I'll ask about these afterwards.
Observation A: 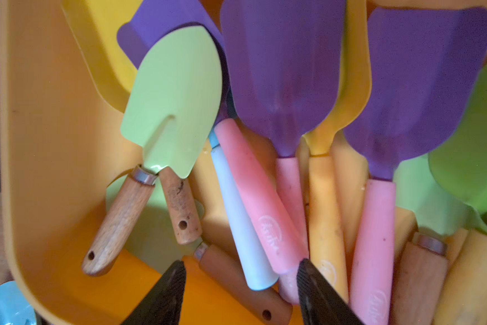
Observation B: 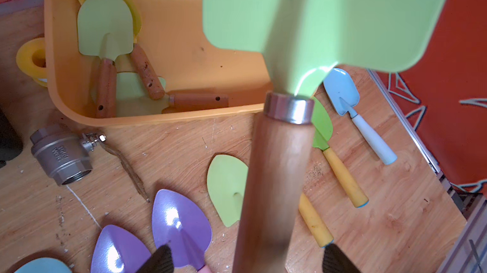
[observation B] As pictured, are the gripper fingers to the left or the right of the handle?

left

